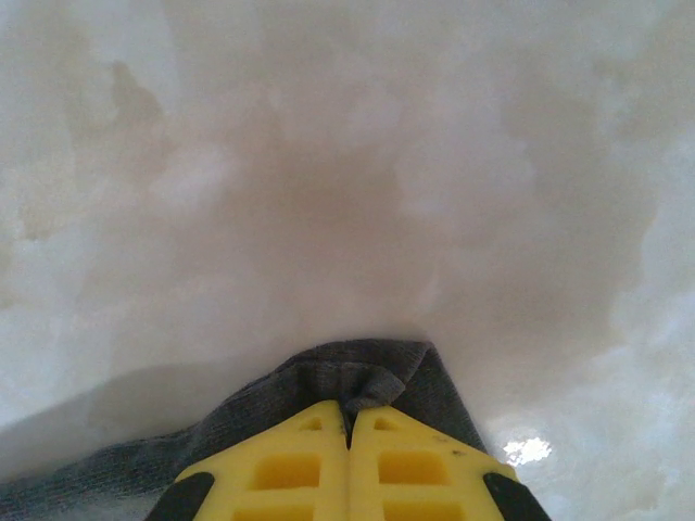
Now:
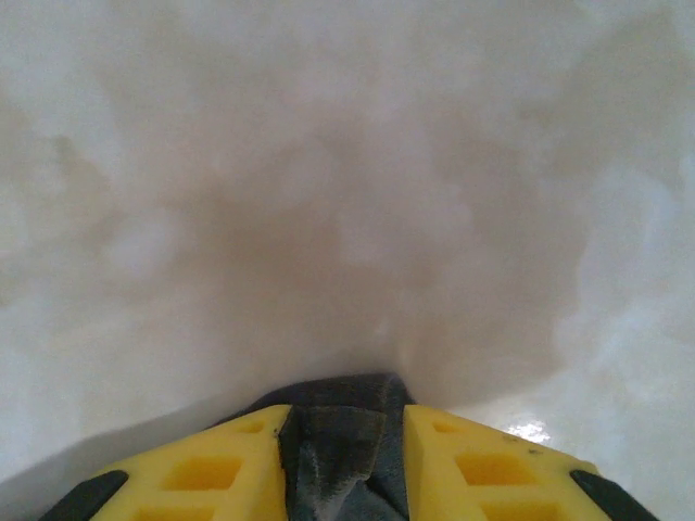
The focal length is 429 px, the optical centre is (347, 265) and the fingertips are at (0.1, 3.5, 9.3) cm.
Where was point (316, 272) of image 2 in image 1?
[367, 223]
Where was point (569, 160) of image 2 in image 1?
[645, 121]
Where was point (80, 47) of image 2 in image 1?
out of view
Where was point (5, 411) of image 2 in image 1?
[36, 347]
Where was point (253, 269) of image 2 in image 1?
[303, 215]
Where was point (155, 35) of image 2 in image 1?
out of view
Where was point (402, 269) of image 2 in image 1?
[456, 225]
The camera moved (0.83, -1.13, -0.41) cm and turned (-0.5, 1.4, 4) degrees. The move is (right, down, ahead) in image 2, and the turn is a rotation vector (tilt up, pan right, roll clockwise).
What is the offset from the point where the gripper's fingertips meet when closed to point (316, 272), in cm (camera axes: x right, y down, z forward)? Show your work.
In image 1: (367, 223)
Lens distortion: small
With the camera's turn undone = (367, 223) rotated by (0.5, -1.4, -4) degrees = (353, 218)
Shift in y = 218 - 272 = -54 px
Pixels from centre = 218 - 265 = -47 px
Depth = (focal length * move down - pixels from centre * move ahead) / shift = (429 * (-1.13) - (-47) * (-0.41)) / (-54) = (-484.77 - 19.27) / (-54) = -504.04 / (-54) = 9.3 cm
Right of the camera = (x - centre x) * depth / focal length = (316 - 347) * 9.3 / 429 = -0.7 cm
Down from the camera = (y - centre y) * depth / focal length = (272 - 265) * 9.3 / 429 = 0.2 cm
From the fingertips = (right, down, depth) - fingertips = (-0.7, 0.2, 9.3) - (0.1, 3.5, 9.3) = (-0.8, -3.3, 0.0) cm
Between the fingers? no
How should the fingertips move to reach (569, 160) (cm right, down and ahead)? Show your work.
In image 1: (645, 121)
Lens distortion: small
With the camera's turn undone = (645, 121) rotated by (0.5, -1.4, -4) degrees = (620, 99)
Shift in y = 99 - 160 = -61 px
Pixels from centre = 99 - 265 = -166 px
Depth = (focal length * move down - pixels from centre * move ahead) / shift = (429 * (-1.13) - (-166) * (-0.41)) / (-61) = (-484.77 - 68.06) / (-61) = -552.83 / (-61) = 9.1 cm
Right of the camera = (x - centre x) * depth / focal length = (569 - 347) * 9.1 / 429 = 4.7 cm
Down from the camera = (y - centre y) * depth / focal length = (160 - 265) * 9.1 / 429 = -2.2 cm
From the fingertips = (right, down, depth) - fingertips = (4.7, -2.2, 9.1) - (0.1, 3.5, 9.3) = (4.6, -5.7, -0.2) cm
Between the fingers? no
